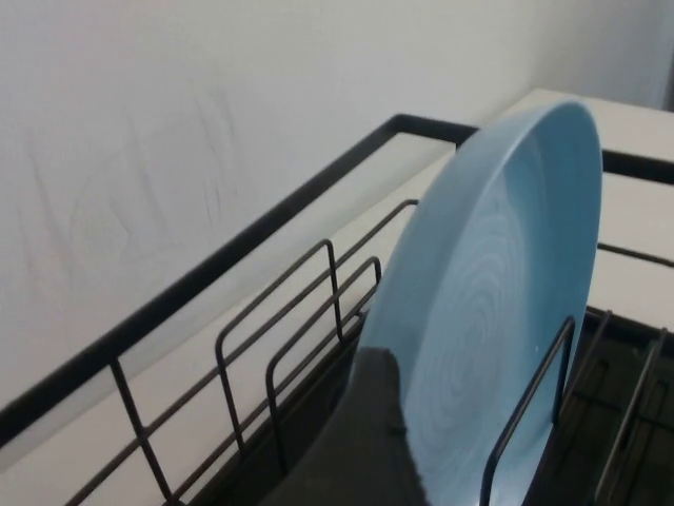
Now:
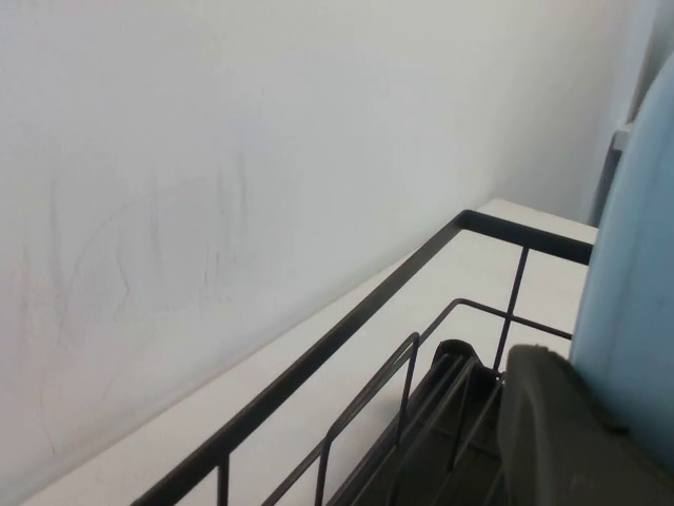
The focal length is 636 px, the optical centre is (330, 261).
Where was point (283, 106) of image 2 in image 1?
[260, 35]
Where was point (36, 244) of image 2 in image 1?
[27, 204]
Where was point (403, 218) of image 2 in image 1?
hidden
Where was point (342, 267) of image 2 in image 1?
[360, 185]
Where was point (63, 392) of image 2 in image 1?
[86, 330]
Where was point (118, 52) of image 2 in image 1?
[68, 13]
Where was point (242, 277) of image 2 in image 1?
[248, 209]
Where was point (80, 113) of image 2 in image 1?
[42, 78]
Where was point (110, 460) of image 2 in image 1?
[140, 384]
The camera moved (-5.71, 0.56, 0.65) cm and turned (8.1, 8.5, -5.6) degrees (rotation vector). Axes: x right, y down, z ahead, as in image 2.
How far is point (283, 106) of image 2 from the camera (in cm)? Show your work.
In image 1: (260, 35)
Lens distortion: small
Corrected for the turn = (260, 35) rotated by (-8.1, -8.5, 5.6) degrees = (185, 118)
Shift in x = 185 − 283 = -98 px
Pixels from centre = 185 − 330 = -145 px
Depth = (focal length × move right − pixels from centre × move ahead) ÷ shift = (636 × (-5.71) − (-145) × 0.65) ÷ (-98) = (-3631.56 − (-94.25)) ÷ (-98) = -3537.31 ÷ (-98) = 36.1 cm
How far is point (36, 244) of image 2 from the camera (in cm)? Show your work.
In image 1: (27, 204)
Lens distortion: small
Corrected for the turn = (27, 204) rotated by (-8.1, -8.5, 5.6) degrees = (-93, 257)
Shift in x = -93 − 36 = -129 px
Pixels from centre = -93 − 330 = -423 px
Depth = (focal length × move right − pixels from centre × move ahead) ÷ shift = (636 × (-5.71) − (-423) × 0.65) ÷ (-129) = (-3631.56 − (-274.95)) ÷ (-129) = -3356.61 ÷ (-129) = 26.0 cm
